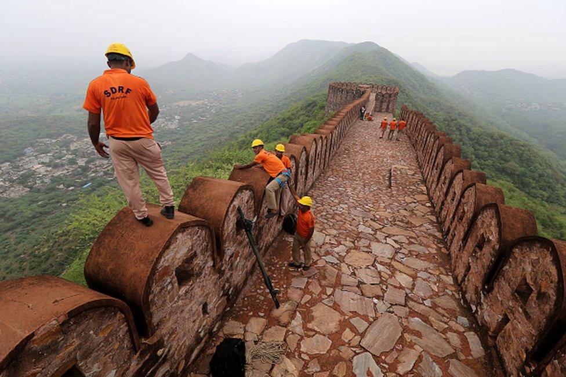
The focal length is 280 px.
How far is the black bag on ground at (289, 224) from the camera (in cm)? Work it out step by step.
Endpoints: (291, 213), (288, 234)
Physical size ≈ 36.9 cm
Apparent size = sqrt((291 - 288)^2 + (234 - 213)^2) = 21 px
Distance from the camera = focal length * physical size / apparent size = 280 * 36.9 / 21 = 492.0 cm
